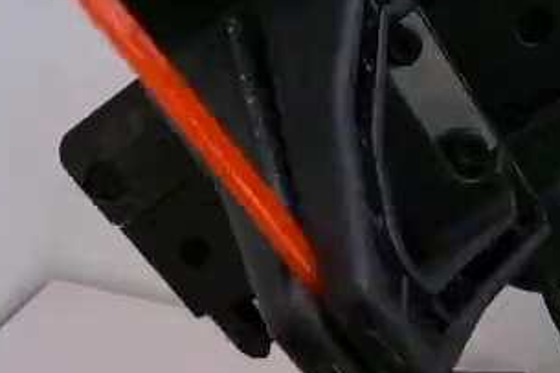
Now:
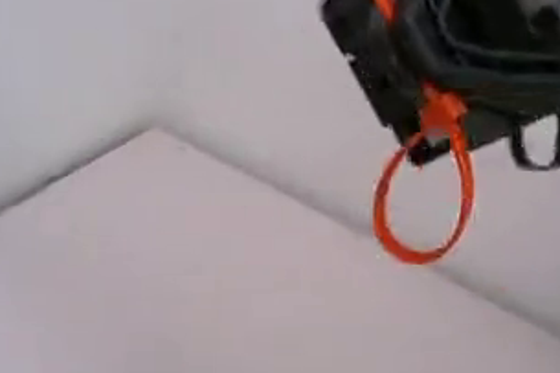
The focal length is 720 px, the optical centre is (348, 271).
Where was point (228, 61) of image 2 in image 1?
hidden
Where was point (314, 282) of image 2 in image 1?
out of view
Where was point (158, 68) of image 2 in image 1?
[38, 226]
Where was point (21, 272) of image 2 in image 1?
out of view
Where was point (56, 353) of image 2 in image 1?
out of view
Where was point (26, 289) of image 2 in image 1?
out of view
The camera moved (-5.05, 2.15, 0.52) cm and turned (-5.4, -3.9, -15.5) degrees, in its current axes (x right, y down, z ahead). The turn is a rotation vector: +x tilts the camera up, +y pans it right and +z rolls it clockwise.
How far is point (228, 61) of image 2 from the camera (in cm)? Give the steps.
In image 1: hidden, so can't triangulate
Estimated depth ≈ 92.3 cm
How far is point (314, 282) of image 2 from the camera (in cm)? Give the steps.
In image 1: out of view, so can't triangulate
Estimated depth ≈ 84.4 cm
